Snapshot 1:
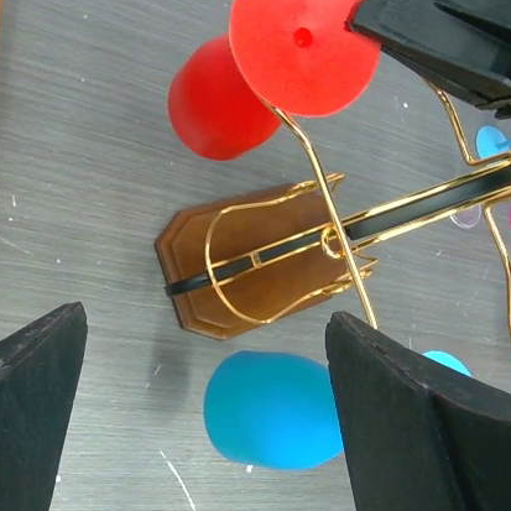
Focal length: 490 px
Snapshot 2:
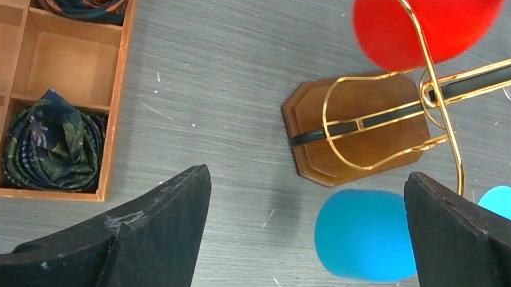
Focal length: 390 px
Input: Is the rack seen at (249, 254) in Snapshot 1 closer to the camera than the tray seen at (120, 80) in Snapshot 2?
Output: No
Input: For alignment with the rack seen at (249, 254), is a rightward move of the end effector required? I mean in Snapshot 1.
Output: Yes
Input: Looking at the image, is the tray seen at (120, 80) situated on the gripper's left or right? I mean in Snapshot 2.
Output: Left
